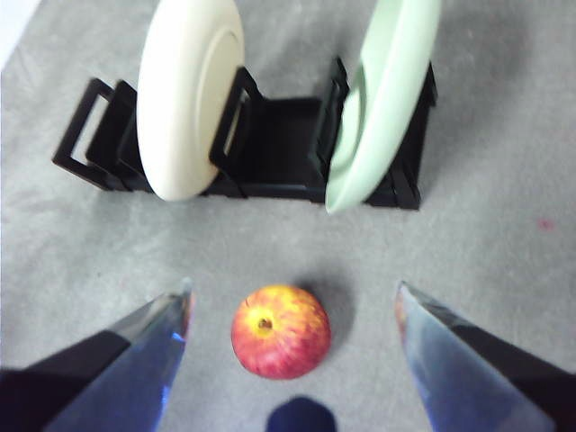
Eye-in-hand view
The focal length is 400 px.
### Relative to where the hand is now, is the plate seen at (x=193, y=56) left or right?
left

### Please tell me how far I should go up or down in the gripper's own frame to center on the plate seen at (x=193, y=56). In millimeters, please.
73 up

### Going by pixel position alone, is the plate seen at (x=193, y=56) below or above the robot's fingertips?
above

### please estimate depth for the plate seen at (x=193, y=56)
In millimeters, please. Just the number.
293

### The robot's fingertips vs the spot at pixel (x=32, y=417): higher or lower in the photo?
higher

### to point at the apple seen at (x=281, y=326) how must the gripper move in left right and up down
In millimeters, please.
9 left, 105 down

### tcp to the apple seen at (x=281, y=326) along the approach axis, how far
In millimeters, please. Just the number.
124

